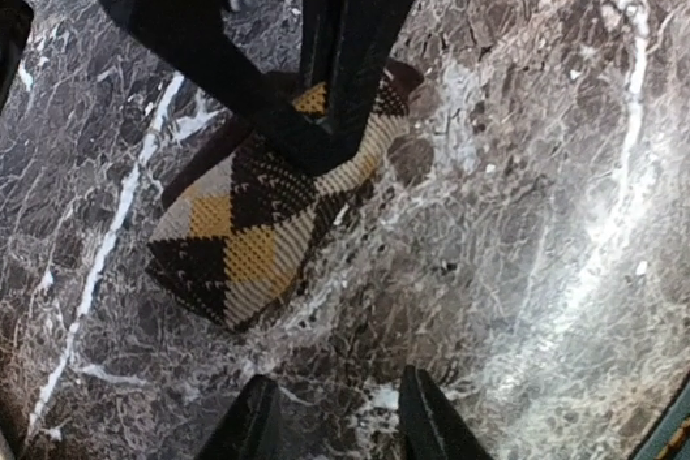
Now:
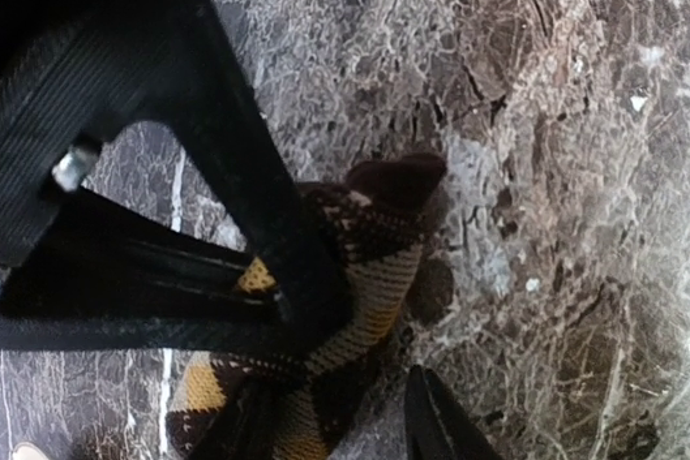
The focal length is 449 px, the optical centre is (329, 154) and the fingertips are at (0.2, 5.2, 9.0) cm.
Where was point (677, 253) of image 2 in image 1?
[587, 169]
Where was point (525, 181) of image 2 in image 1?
[495, 100]
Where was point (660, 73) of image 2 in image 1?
[591, 63]
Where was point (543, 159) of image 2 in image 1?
[509, 90]
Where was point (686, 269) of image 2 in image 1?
[592, 180]
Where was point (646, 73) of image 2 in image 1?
[582, 60]
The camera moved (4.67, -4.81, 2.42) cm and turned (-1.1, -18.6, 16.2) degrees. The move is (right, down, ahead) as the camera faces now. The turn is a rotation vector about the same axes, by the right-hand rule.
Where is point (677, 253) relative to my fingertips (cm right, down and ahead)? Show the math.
Match in image 1: (587, 169)
Lens distortion: too large to triangulate
Depth: about 7.4 cm
Right of the camera: about 7.4 cm
Down from the camera: about 2.1 cm
From the fingertips = (right, down, depth) - fingertips = (7.4, 2.1, 7.4) - (0.2, 5.2, 9.0) = (7.2, -3.1, -1.6) cm
Between the fingers? no
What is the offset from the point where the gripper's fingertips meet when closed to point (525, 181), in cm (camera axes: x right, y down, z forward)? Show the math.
Match in image 1: (495, 100)
Lens distortion: significant, but it mostly cancels in the depth
Corrected for the turn = (495, 100) rotated by (1.1, 18.6, -16.2) degrees = (660, 3)
Shift in y = 3 - 181 = -178 px
Pixels from centre = 3 - 154 = -151 px
Depth = (focal length * move down - pixels from centre * move ahead) / shift = (449 * (-4.81) - (-151) * 2.42) / (-178) = (-2159.69 - (-365.42)) / (-178) = -1794.27 / (-178) = 10.1 cm
Right of the camera: about 4.7 cm
Down from the camera: about 0.7 cm
From the fingertips = (right, down, depth) - fingertips = (4.7, 0.7, 10.1) - (0.2, 5.2, 9.0) = (4.5, -4.5, 1.1) cm
Between the fingers? no
